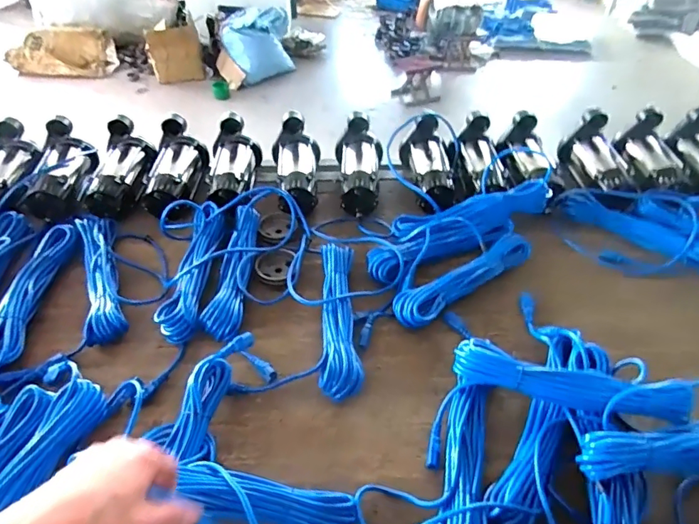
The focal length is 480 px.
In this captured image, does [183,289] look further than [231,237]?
No

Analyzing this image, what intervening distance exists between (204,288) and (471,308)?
1.726 ft

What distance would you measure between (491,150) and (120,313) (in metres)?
0.923

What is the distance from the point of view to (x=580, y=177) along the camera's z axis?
4.233 feet

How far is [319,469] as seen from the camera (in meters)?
0.698

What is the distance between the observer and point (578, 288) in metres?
1.005

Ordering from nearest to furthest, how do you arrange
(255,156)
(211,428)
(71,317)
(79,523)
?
(79,523) < (211,428) < (71,317) < (255,156)

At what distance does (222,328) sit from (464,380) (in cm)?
42.4

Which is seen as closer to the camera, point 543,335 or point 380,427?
point 380,427

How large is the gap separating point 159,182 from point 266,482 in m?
0.726

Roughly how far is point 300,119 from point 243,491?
0.897 metres

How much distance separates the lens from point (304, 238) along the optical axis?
39.91 inches

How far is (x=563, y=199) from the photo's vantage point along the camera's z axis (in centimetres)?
112.7

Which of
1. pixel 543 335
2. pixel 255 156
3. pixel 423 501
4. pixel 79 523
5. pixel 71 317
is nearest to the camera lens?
pixel 79 523

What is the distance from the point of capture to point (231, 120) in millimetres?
1192

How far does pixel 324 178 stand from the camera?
1.270m

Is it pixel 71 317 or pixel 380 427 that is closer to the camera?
pixel 380 427

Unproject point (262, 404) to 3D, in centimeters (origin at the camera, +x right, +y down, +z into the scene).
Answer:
(-14.3, 23.4, 78.6)

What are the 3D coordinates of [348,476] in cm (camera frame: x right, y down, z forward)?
(-0.2, 30.7, 68.6)

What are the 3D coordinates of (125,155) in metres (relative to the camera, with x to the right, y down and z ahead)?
(-0.561, -0.266, 1.196)

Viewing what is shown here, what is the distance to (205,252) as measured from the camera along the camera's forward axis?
99.3 cm

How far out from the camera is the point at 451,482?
2.142 feet

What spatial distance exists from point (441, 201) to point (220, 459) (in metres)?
0.729
